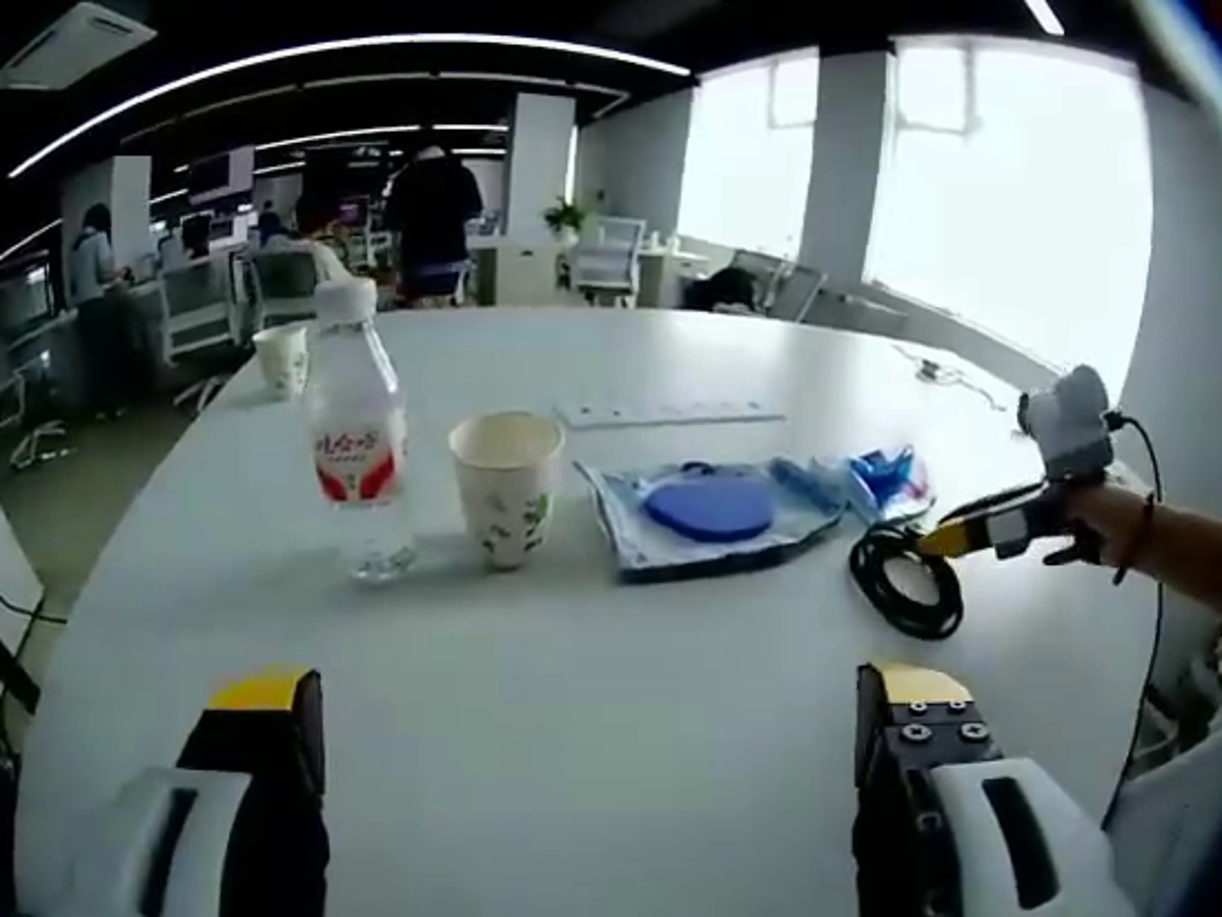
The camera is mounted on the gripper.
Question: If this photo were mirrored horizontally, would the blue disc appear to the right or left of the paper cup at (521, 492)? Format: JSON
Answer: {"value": "left"}

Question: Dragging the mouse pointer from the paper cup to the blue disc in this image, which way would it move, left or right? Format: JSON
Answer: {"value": "right"}

